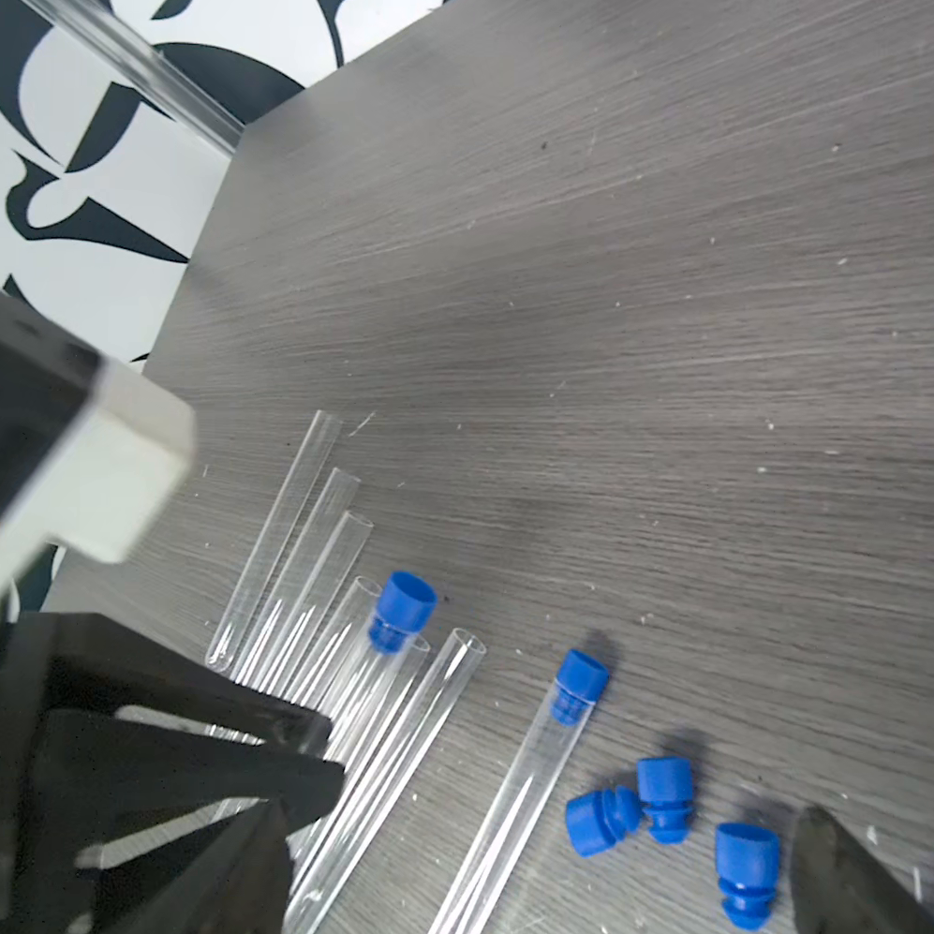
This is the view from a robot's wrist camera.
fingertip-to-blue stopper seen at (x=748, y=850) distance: 3.5 inches.
